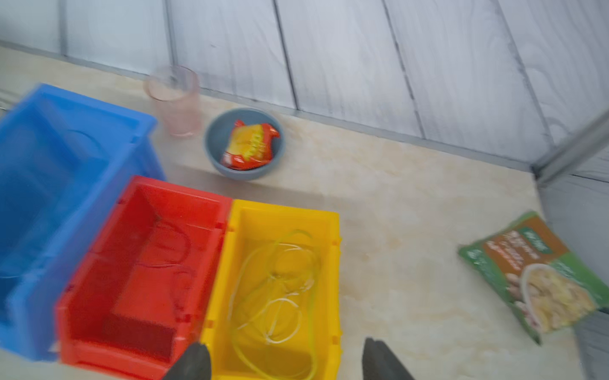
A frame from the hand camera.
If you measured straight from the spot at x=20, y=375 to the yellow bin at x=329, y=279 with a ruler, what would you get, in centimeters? about 32.3 centimeters
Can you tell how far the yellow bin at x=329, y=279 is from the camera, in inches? about 11.2 inches
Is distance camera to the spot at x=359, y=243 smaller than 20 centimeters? no
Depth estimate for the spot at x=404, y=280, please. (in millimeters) about 378 millimeters
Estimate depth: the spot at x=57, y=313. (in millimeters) about 241 millimeters
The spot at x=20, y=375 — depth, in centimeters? about 27.4 centimeters
